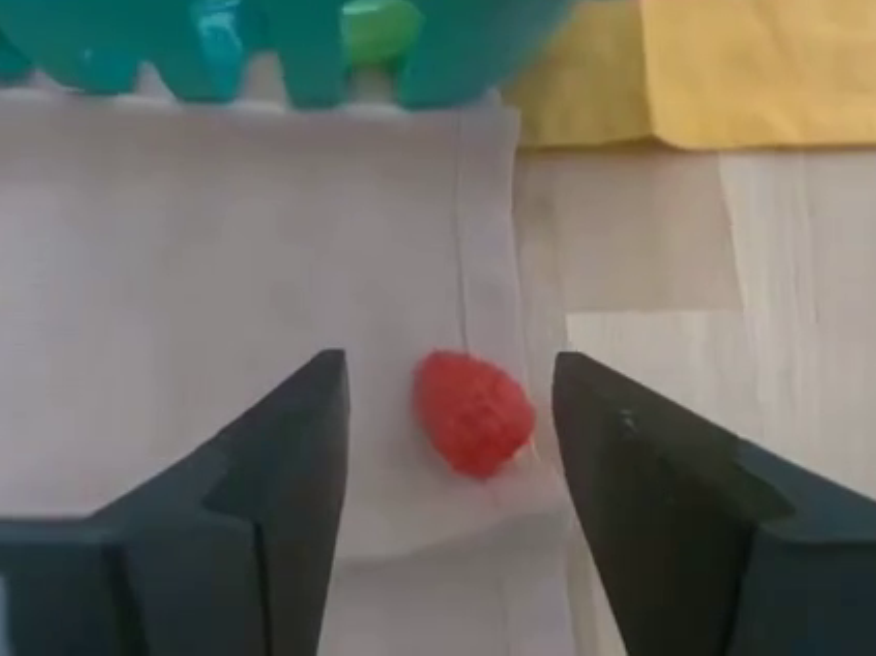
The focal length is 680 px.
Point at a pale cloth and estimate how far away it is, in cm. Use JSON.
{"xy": [27, 284], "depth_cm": 15.6}
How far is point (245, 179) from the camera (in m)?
0.167
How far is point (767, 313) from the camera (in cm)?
16.6
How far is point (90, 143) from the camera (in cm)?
16.6
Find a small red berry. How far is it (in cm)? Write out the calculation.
Pixel: (475, 414)
Opposite edges: (420, 361), (514, 455)
Apparent span = sqrt((514 - 420)^2 + (455 - 361)^2) = 133 px
Physical span ≈ 2.9 cm
Distance = focal length * physical span / apparent span = 680 * 2.9 / 133 = 14.8 cm
